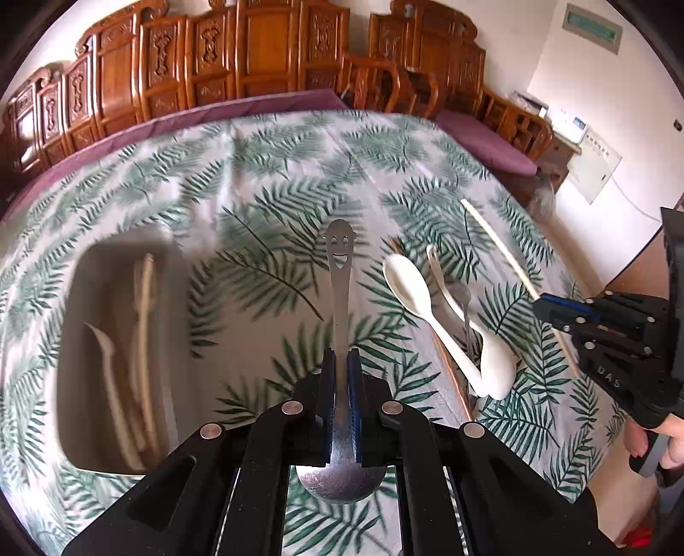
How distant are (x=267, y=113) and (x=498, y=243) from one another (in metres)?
0.82

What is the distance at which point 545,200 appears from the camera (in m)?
1.22

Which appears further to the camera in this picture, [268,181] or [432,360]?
[268,181]

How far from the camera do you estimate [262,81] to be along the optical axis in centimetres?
81.2

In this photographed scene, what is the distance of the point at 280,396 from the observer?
184 mm

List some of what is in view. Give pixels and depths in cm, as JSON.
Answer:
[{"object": "blurred tablecloth", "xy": [265, 179], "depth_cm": 32.4}]

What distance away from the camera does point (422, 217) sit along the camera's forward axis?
1.048ft

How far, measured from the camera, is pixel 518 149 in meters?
0.94

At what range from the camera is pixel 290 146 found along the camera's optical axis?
383mm

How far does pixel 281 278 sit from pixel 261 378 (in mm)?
95

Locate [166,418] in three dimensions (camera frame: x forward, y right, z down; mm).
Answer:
(117, -103, 75)

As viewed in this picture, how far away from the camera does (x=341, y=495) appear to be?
0.10 m

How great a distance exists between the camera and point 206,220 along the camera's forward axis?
0.27 meters

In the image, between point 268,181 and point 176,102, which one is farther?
point 176,102

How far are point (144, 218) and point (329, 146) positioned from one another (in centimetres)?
31.1

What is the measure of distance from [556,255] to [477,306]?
0.25 m

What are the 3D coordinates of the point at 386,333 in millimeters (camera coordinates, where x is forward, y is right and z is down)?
(225, 39, 37)

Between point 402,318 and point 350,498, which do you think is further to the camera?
point 402,318
